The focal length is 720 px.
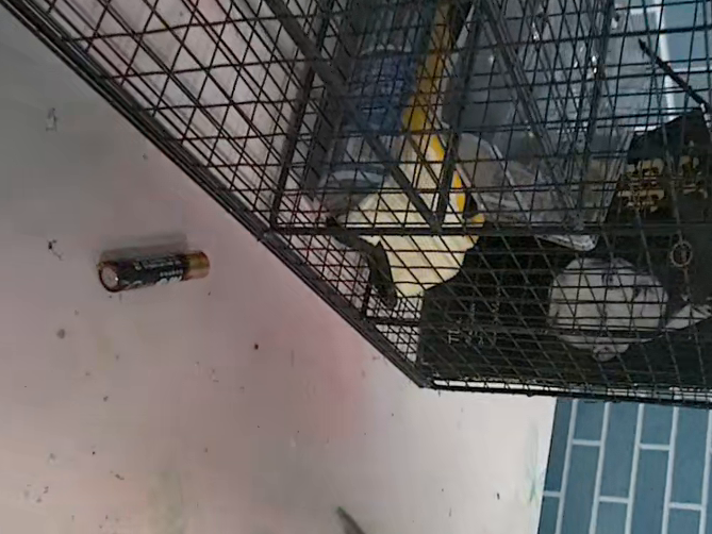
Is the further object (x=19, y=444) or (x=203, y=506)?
(x=203, y=506)

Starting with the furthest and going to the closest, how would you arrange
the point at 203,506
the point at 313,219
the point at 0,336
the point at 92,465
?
the point at 313,219 > the point at 203,506 > the point at 92,465 > the point at 0,336

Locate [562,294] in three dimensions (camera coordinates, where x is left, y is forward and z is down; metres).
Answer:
(-0.127, 0.430, 0.017)

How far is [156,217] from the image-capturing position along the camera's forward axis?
11.95 inches

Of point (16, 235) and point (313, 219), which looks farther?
point (313, 219)

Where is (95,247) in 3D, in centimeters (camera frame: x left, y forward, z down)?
(8.5, 28.0, -0.2)

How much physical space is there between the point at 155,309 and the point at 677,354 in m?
0.273

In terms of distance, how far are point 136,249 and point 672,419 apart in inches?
25.75

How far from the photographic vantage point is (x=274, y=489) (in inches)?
13.86

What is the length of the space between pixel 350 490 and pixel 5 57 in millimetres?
247

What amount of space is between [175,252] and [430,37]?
15.1 cm

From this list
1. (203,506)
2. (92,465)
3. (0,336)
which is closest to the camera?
(0,336)

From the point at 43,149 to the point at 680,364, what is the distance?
0.314 meters

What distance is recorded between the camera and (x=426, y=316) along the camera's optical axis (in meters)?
0.440

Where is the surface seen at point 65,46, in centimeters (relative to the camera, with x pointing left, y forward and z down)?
(8.6, 27.3, -6.0)

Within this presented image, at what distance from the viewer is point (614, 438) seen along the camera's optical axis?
77.8 cm

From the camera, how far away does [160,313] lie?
11.92 inches

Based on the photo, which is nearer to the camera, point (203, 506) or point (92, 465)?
point (92, 465)

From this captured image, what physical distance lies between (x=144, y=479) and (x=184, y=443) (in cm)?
2.3

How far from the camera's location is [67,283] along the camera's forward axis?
270mm

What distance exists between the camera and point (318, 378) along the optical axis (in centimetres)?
38.8

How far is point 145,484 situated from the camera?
0.290 meters

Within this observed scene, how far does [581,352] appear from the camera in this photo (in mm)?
416
